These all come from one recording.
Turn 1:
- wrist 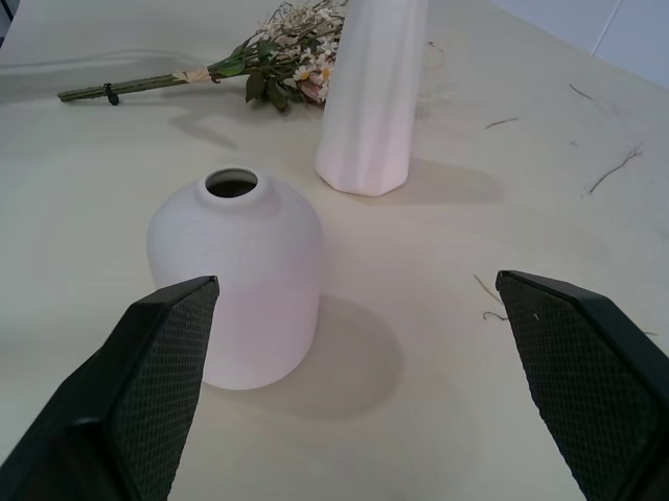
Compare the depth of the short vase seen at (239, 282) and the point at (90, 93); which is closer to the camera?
The short vase seen at (239, 282).
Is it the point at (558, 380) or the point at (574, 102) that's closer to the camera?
The point at (558, 380).
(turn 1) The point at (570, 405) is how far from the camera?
~7.3 cm.
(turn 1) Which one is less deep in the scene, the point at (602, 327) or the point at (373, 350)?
The point at (602, 327).
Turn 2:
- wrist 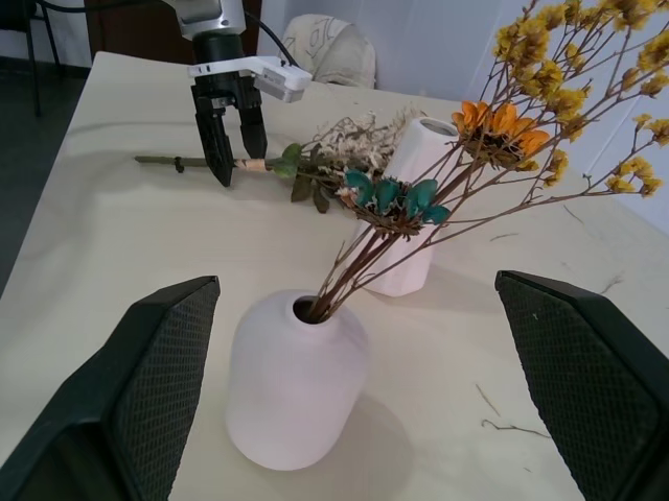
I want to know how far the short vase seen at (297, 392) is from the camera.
~19.7 cm.
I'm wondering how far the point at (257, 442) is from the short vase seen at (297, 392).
~5.0 cm.
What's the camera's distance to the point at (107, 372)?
~6.1 cm.
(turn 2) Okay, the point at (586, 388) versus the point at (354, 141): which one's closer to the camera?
The point at (586, 388).
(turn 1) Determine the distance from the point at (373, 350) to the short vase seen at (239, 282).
~10.4 cm.
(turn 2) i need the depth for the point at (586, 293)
~7.6 cm.
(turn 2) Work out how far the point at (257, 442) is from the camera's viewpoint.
~22.3 cm.
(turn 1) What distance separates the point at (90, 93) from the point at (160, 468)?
~41.4 cm.
